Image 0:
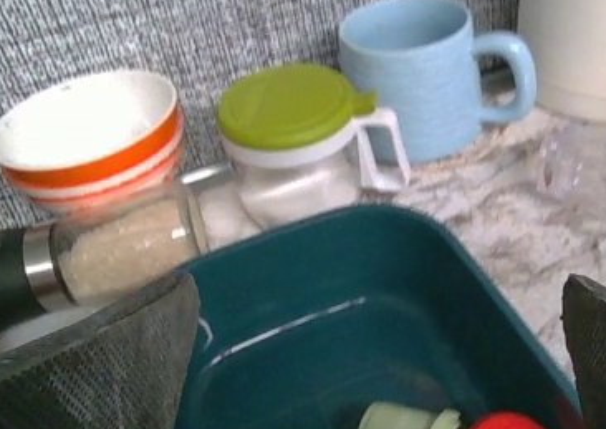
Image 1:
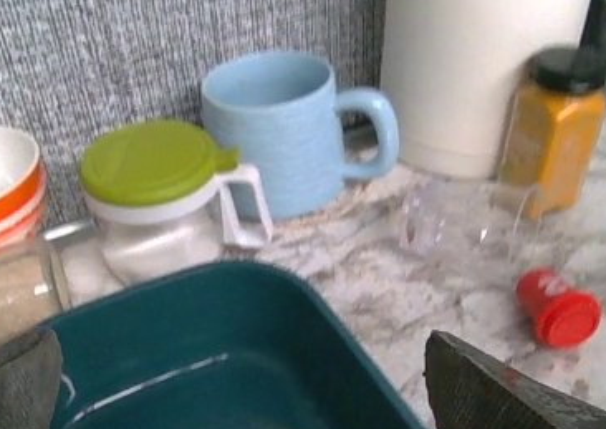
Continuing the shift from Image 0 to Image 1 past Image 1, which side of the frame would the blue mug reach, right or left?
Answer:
Left
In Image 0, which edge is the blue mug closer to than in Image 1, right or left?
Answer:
Right
